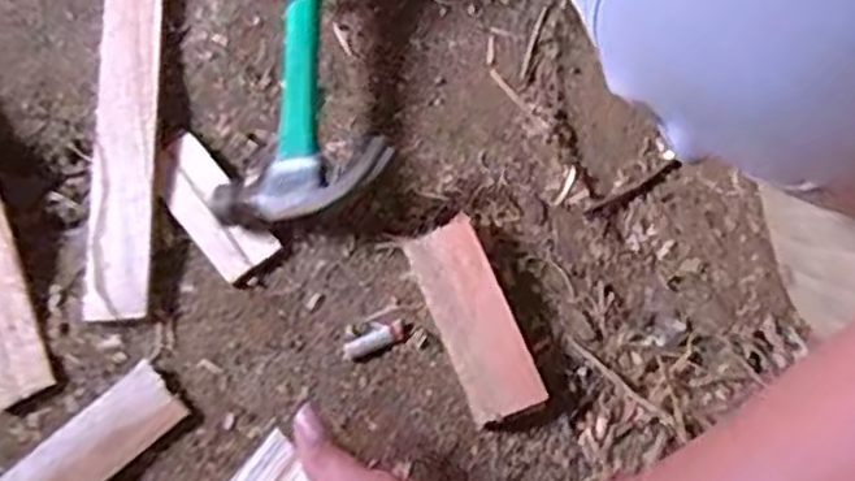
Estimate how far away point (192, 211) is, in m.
0.457
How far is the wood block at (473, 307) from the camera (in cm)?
43.3
